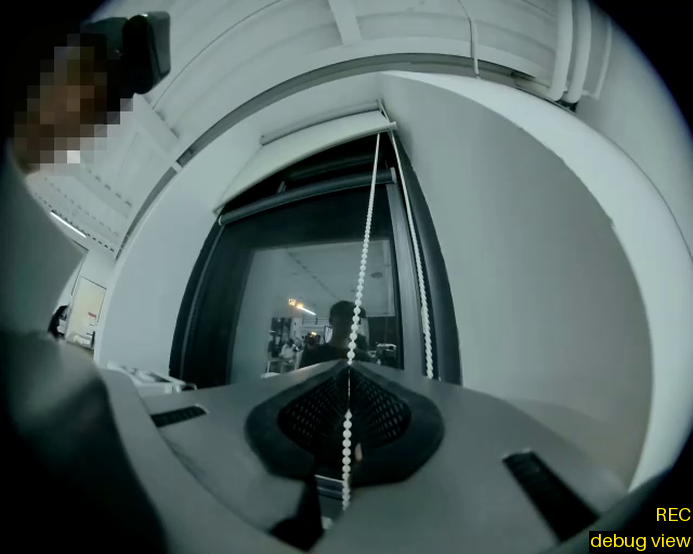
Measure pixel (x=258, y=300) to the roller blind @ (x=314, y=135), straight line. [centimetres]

80.0

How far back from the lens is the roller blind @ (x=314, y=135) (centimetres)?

64.6

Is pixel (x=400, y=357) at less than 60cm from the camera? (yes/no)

Yes.

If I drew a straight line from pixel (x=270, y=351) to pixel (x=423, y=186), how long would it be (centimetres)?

53.2

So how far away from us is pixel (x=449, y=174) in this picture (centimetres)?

19.5

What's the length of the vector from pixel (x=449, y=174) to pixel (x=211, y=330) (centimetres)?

67.8

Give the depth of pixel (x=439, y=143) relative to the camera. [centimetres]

19.7

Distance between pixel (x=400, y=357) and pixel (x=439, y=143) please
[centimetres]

37.0

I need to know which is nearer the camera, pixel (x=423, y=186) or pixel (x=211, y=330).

pixel (x=423, y=186)

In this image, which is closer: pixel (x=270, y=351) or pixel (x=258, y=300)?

pixel (x=270, y=351)

